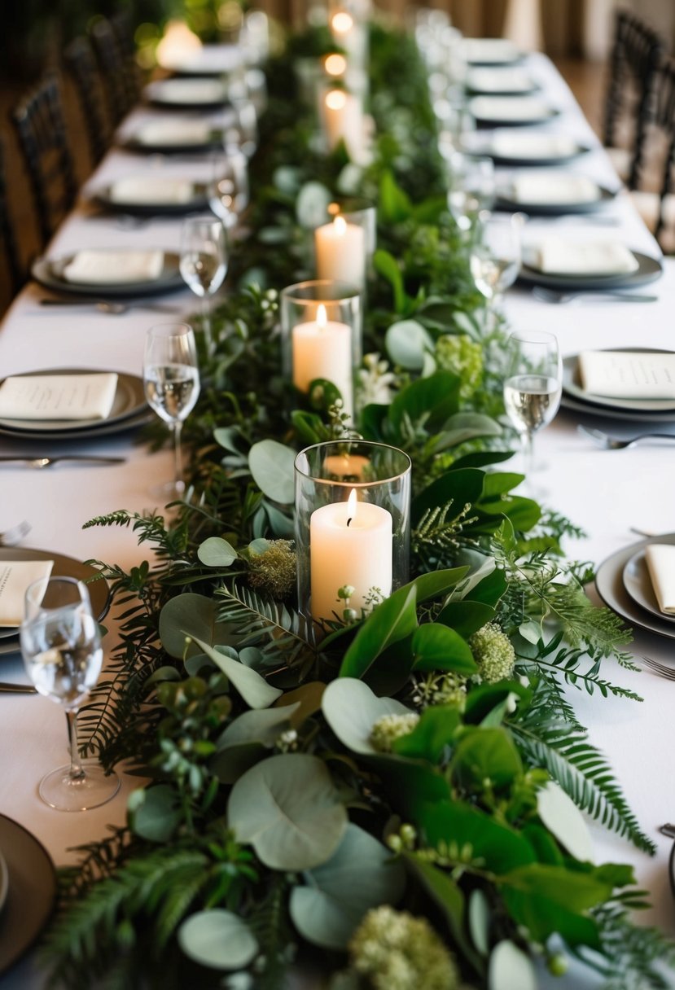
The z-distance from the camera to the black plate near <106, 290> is 2.80 meters.
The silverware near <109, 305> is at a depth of 2.79 meters.
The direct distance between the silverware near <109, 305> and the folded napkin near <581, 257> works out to 0.77 meters.
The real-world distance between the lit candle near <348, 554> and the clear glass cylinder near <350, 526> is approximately 0.03 meters.
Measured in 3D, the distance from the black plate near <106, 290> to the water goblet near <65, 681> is 1.31 meters.
